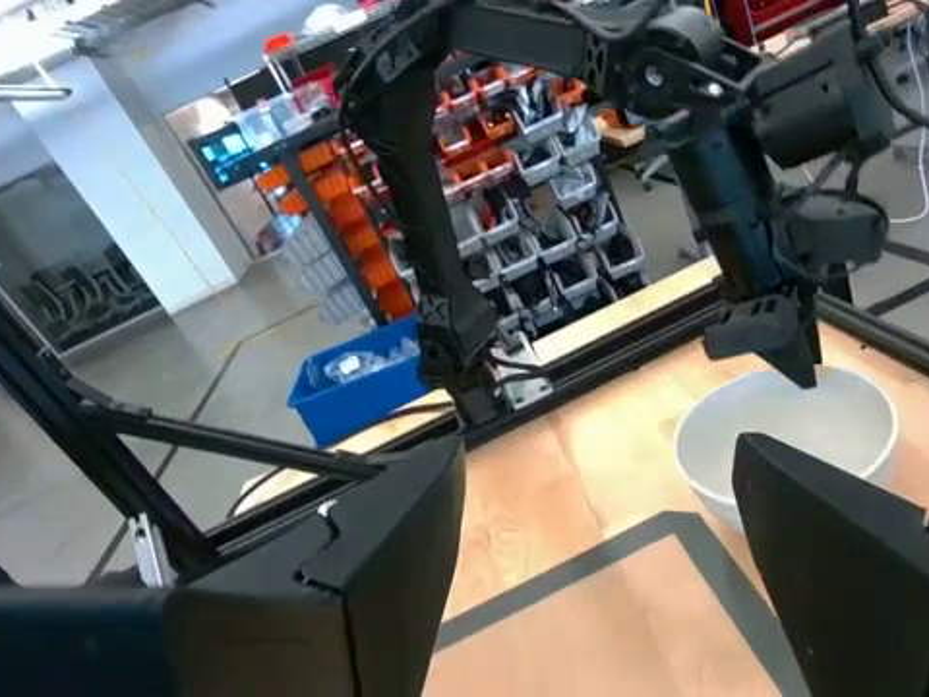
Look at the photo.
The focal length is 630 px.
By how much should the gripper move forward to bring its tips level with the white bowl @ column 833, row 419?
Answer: about 32.5 cm
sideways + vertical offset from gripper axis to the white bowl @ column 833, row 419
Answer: 21.1 cm to the right; 15.5 cm down
